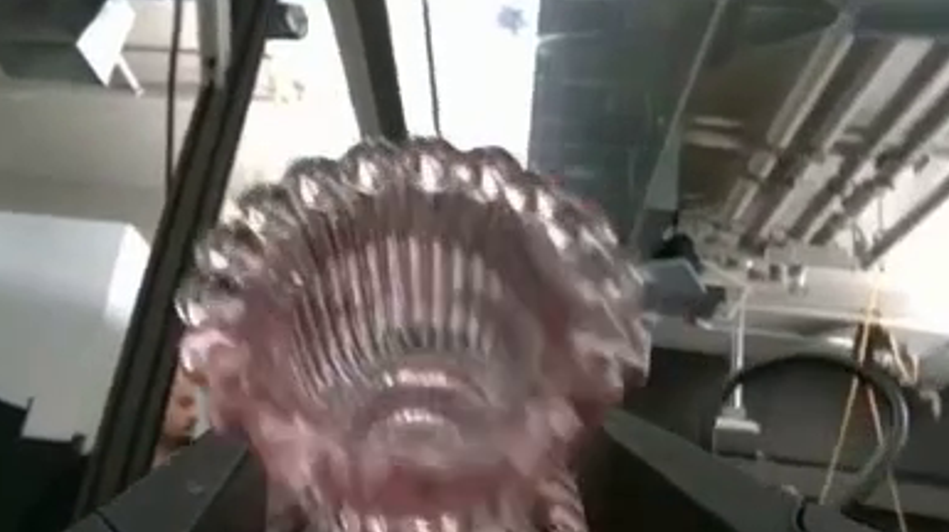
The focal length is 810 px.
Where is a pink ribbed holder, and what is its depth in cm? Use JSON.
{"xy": [412, 343], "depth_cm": 10.9}
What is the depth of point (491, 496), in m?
0.103
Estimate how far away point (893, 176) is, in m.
2.472
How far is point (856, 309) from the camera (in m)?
3.225
